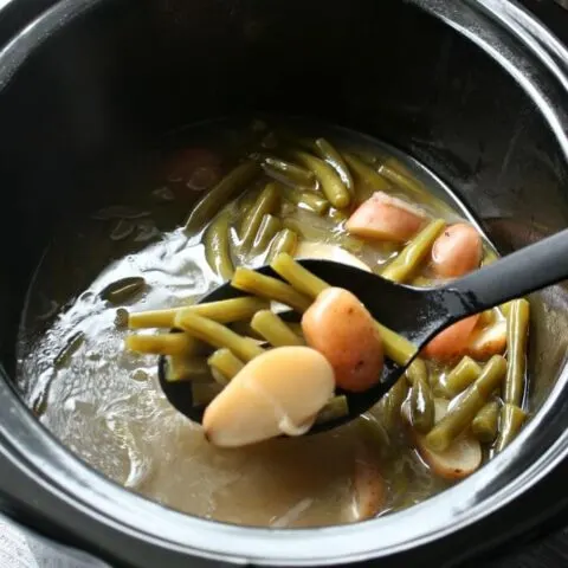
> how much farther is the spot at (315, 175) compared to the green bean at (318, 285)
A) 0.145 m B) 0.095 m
B
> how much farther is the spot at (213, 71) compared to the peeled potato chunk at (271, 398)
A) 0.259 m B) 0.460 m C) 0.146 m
C
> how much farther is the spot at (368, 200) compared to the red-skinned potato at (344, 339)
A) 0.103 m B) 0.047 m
A
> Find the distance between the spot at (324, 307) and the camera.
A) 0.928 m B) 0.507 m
B
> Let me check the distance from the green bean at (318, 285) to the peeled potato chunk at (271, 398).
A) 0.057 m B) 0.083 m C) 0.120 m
A
